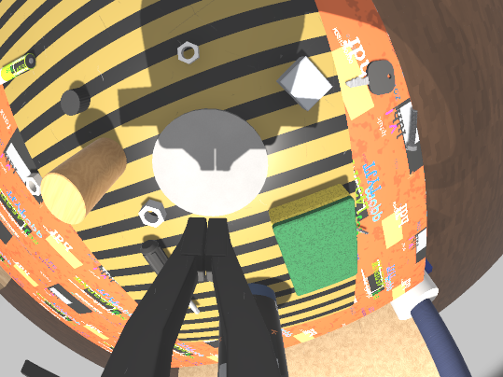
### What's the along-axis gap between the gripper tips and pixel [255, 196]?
5.8 centimetres.

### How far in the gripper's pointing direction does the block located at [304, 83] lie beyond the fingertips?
5.0 centimetres.

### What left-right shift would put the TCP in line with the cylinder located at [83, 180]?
7.1 centimetres left.

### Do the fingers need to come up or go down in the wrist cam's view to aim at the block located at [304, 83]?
Up.

